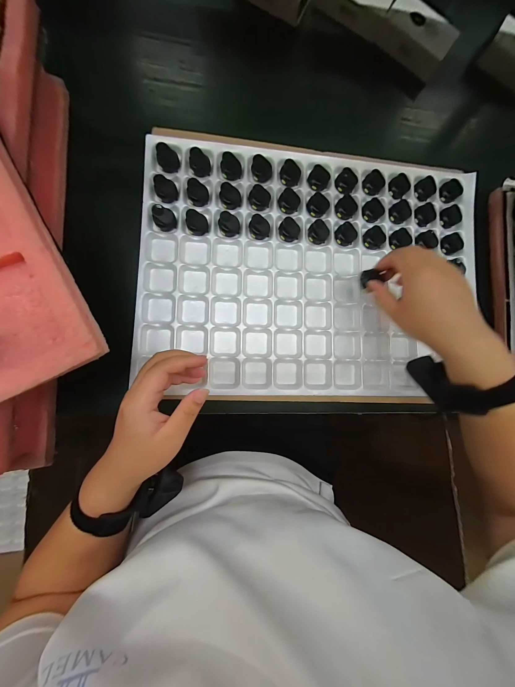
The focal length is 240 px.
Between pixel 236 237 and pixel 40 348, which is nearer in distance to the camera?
pixel 40 348

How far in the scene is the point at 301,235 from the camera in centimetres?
36.2

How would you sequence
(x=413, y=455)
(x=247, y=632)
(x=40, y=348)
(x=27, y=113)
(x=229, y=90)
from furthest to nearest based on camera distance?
(x=229, y=90) → (x=413, y=455) → (x=27, y=113) → (x=40, y=348) → (x=247, y=632)

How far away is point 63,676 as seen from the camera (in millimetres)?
149

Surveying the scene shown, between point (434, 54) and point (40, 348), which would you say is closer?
point (40, 348)

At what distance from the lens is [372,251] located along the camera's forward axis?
1.228 feet

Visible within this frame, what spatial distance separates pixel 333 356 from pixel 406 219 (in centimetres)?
24.8

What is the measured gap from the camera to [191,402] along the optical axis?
0.224 m

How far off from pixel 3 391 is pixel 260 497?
28.6 cm

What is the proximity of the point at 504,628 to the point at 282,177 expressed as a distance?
19.71 inches

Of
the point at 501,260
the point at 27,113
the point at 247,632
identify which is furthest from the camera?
the point at 501,260

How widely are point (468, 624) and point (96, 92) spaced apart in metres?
1.344

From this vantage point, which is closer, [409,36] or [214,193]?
[214,193]

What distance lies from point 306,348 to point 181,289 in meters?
0.197

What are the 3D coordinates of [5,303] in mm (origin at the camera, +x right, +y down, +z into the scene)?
(-210, -34, 202)

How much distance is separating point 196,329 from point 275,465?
9.16 inches

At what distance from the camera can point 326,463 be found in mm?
528

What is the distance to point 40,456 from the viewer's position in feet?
0.955

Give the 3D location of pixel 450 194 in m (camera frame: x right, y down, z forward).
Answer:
(0.309, -0.238, 0.389)

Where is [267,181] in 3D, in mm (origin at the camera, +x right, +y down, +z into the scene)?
(15, -240, 358)

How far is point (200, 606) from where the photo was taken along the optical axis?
187 millimetres

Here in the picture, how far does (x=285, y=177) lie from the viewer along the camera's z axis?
0.362m

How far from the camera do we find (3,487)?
65.1 cm
